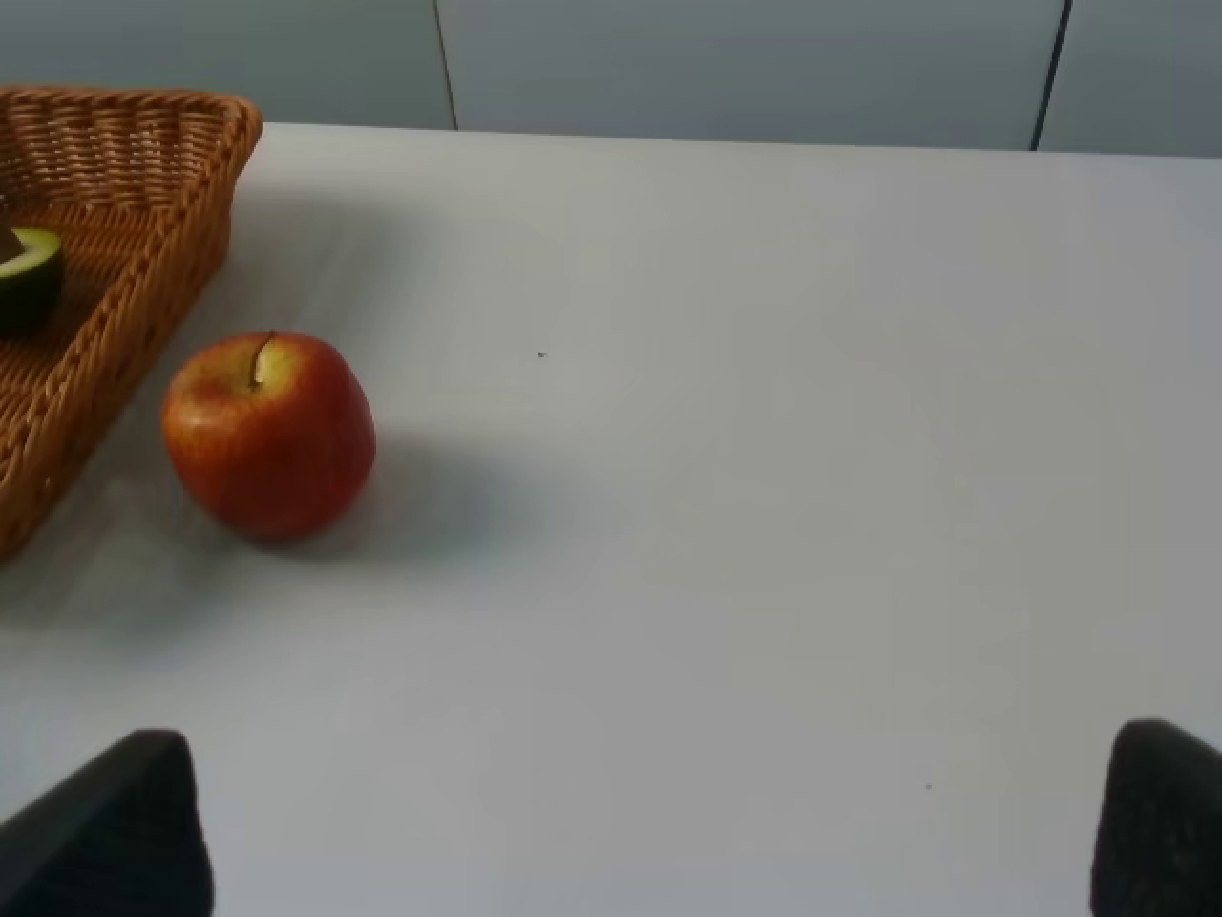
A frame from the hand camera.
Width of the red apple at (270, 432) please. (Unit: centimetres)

7.7 cm.

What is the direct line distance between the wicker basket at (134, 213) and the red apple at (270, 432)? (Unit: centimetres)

25.3 cm.

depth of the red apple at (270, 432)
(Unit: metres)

0.432 m.

